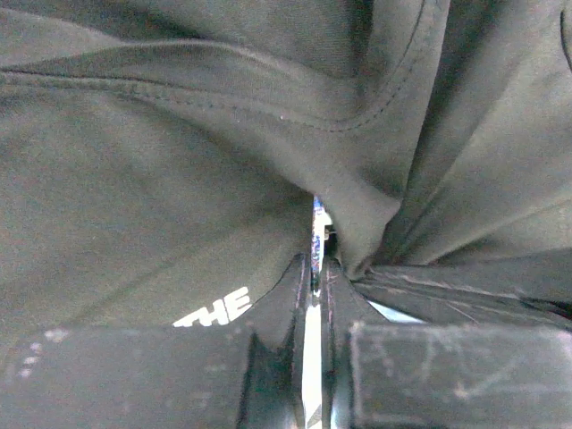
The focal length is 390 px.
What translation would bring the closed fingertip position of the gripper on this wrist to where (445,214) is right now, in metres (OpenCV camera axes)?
(0.061, -0.019, 0.018)

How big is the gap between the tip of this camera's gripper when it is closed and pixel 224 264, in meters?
0.033

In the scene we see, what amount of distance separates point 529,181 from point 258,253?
13.0 centimetres

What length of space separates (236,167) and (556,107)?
0.147 meters

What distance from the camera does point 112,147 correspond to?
127 mm

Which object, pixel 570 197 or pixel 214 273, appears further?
pixel 570 197

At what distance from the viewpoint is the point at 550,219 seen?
183 mm

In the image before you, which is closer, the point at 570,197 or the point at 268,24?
the point at 268,24

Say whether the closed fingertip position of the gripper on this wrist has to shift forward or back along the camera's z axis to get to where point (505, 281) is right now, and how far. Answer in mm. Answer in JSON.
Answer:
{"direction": "back", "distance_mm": 49}

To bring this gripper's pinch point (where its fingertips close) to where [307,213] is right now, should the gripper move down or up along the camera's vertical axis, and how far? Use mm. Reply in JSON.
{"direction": "up", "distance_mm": 19}

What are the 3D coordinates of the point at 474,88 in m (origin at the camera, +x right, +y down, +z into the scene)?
(0.078, -0.052, 0.152)

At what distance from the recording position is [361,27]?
133 mm

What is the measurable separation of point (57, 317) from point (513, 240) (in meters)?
0.198

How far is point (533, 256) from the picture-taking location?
0.099 m

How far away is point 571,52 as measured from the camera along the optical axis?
159 mm

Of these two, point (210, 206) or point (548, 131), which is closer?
point (210, 206)

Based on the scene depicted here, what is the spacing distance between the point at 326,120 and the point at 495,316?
3.28 inches

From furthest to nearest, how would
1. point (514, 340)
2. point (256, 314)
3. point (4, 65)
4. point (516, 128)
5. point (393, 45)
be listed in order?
point (516, 128) → point (393, 45) → point (4, 65) → point (256, 314) → point (514, 340)

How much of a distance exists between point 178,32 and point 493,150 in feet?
0.446

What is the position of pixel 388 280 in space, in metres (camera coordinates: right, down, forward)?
(0.035, 0.023, 0.130)

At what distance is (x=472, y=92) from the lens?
0.153 meters

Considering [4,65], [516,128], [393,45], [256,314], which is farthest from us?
[516,128]

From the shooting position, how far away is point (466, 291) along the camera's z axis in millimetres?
107

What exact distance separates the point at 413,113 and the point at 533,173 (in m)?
0.077

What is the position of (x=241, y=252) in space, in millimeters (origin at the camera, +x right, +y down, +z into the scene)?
(-17, 15, 151)

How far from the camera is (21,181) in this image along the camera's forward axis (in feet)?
0.408

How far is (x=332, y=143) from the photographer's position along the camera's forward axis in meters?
0.138
